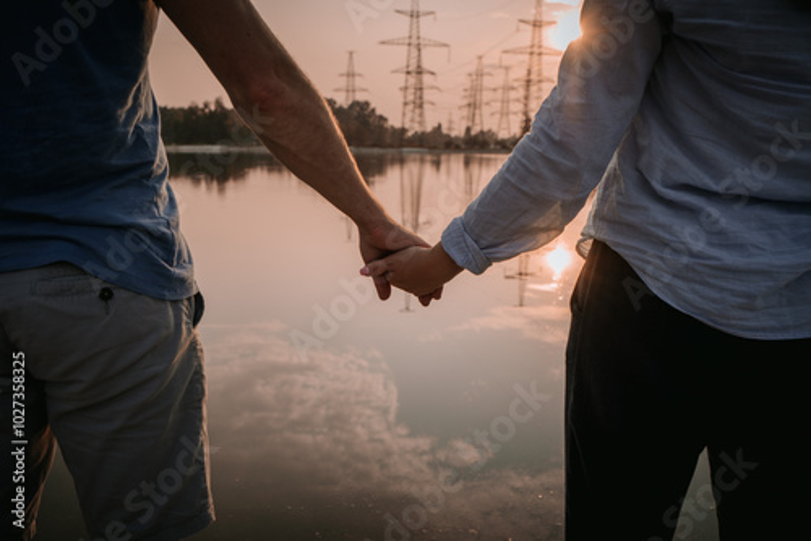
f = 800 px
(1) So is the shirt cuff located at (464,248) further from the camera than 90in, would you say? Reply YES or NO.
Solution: NO
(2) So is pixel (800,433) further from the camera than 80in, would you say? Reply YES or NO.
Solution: NO
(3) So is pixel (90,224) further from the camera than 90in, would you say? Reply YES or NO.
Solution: NO
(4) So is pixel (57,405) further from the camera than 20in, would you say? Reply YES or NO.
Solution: YES
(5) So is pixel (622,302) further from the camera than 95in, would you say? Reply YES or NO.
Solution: NO
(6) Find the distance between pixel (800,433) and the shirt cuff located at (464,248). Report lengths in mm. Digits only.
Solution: 555
